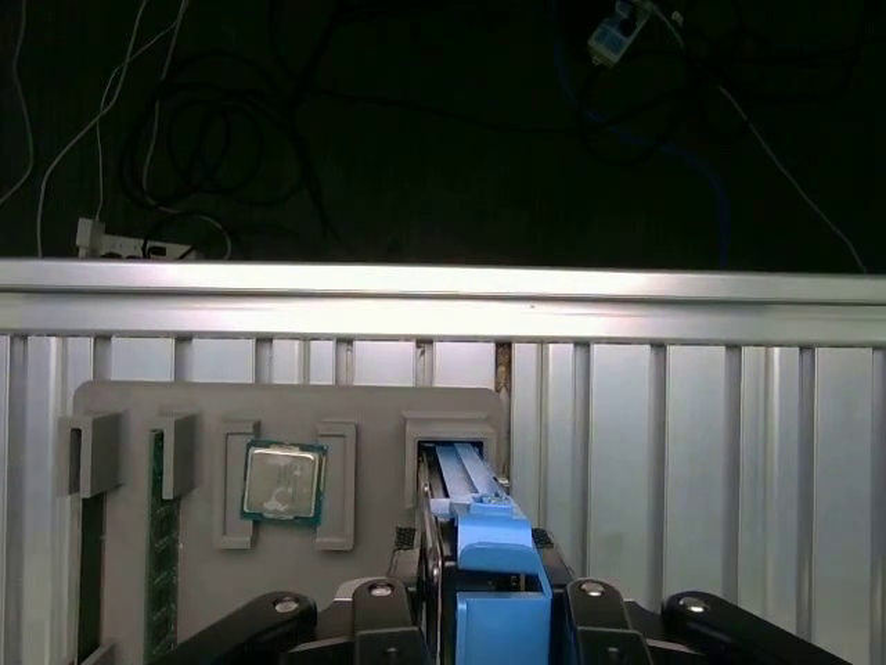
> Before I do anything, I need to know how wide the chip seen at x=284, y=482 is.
4 centimetres
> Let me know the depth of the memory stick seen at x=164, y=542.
24 centimetres
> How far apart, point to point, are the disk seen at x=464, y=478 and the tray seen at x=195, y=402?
15 centimetres
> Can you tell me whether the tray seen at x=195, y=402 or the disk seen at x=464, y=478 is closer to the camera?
the disk
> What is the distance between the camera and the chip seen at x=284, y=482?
25 centimetres
